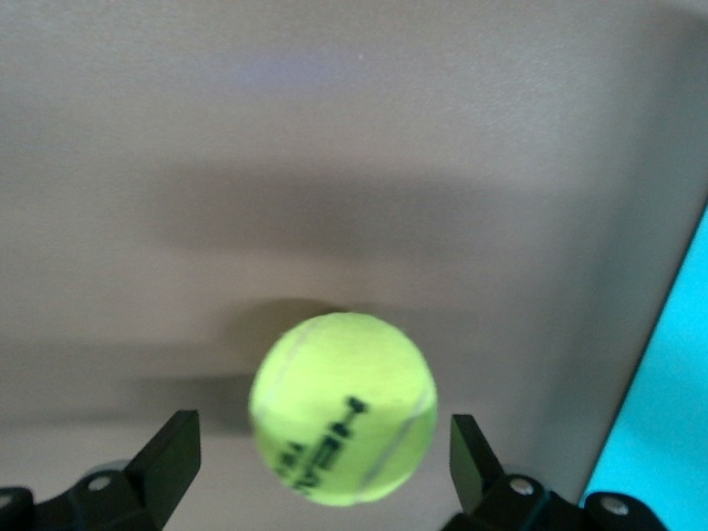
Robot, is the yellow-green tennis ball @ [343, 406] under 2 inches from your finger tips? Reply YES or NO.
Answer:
YES
